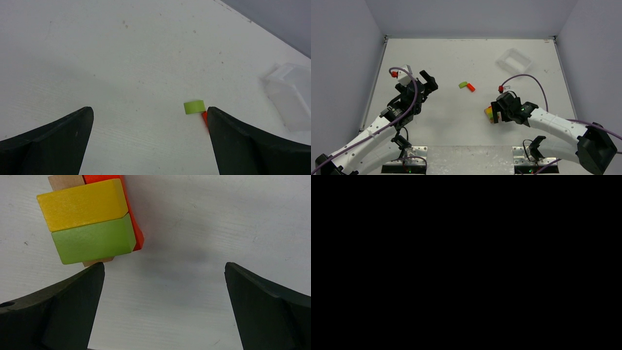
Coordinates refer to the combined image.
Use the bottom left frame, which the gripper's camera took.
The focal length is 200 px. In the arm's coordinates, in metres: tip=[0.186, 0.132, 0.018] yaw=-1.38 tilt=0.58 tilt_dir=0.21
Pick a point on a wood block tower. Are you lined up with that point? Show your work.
Wood block tower: pixel (92, 212)
Spot straight below the gripper: (167, 246)
Offset right in the picture ~ -0.046 m
Offset up in the picture ~ 0.040 m
Picture right, in the arm's axes = (cos(yaw), sin(yaw)) = (cos(-1.38), sin(-1.38)) = (0.190, -0.982)
Picture up, in the arm's axes = (-sin(yaw), cos(yaw)) = (0.982, 0.190)
Move = offset right * picture right + offset up * picture up = -0.046 * (0.190, -0.982) + 0.040 * (0.982, 0.190) = (0.031, 0.053) m
Target = tip + move = (0.186, 0.132) + (0.031, 0.053) = (0.217, 0.185) m
Distance to move = sqrt(0.031**2 + 0.053**2) = 0.061 m
Lined up (within 0.02 m)? 0.061 >= 0.02, so no
